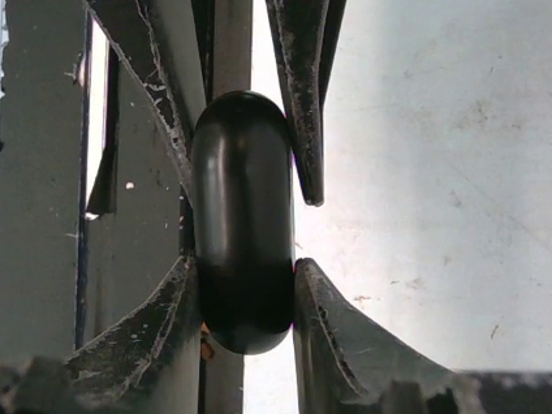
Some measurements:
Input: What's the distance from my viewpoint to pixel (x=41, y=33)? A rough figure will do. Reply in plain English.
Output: About 311 millimeters from the camera.
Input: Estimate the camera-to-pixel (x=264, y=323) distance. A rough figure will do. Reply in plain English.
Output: The depth is 134 millimeters.
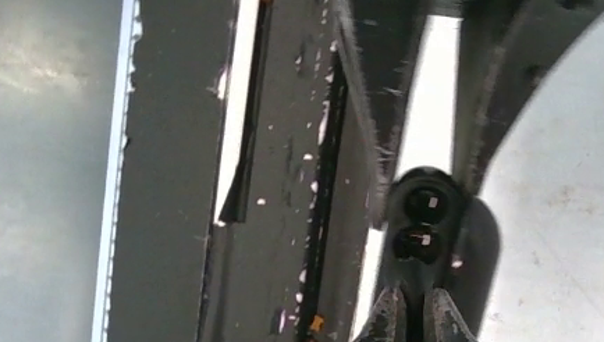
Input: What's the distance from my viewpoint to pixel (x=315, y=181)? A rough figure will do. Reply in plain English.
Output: About 356 millimeters from the camera.
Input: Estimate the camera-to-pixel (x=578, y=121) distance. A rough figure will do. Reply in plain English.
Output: The depth is 315 millimeters.
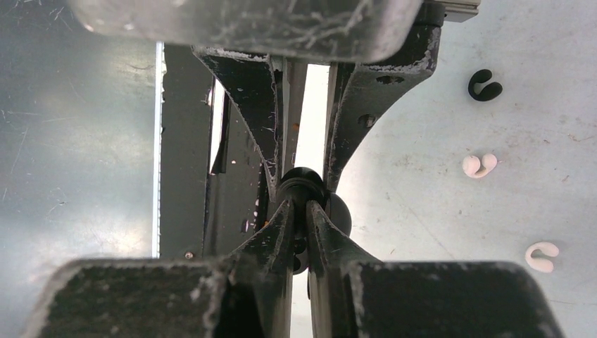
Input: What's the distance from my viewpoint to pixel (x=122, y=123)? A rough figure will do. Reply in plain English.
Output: About 343 millimeters from the camera.
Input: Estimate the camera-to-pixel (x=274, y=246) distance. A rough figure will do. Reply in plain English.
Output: The depth is 95 millimeters.
